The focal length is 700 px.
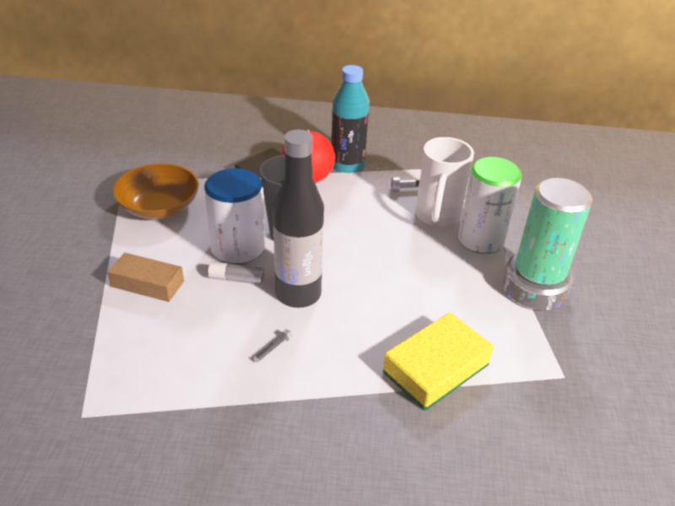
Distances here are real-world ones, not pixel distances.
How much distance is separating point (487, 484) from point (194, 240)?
50.7cm

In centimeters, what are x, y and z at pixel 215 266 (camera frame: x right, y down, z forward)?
(-15.8, 1.7, 89.9)

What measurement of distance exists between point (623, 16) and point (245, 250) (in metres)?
0.79

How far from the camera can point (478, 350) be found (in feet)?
2.58

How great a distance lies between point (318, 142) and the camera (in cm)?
103.8

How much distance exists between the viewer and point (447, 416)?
760 millimetres

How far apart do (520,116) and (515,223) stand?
0.40 metres

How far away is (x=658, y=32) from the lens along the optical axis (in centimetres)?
121.6

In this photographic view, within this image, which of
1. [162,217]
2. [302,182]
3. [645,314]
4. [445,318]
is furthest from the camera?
[162,217]

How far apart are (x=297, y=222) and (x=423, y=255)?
0.800 ft

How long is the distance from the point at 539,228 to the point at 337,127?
37.6 centimetres

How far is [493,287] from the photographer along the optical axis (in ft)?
3.01

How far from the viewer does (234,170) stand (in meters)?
0.91

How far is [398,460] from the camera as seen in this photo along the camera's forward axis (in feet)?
2.35

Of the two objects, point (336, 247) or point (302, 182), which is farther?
point (336, 247)

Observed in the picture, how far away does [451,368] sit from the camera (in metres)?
0.77

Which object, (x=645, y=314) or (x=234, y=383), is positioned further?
(x=645, y=314)

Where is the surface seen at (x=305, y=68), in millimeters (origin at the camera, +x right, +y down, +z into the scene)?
(-62, -354, 1333)

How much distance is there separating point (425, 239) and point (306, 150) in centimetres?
30.5

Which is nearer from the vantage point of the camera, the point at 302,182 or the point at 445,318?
the point at 302,182

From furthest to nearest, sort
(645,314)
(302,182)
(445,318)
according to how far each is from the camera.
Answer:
(645,314)
(445,318)
(302,182)

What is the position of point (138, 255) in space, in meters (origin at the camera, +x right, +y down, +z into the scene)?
(-0.269, 0.003, 0.941)

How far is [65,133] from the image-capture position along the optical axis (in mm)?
1167
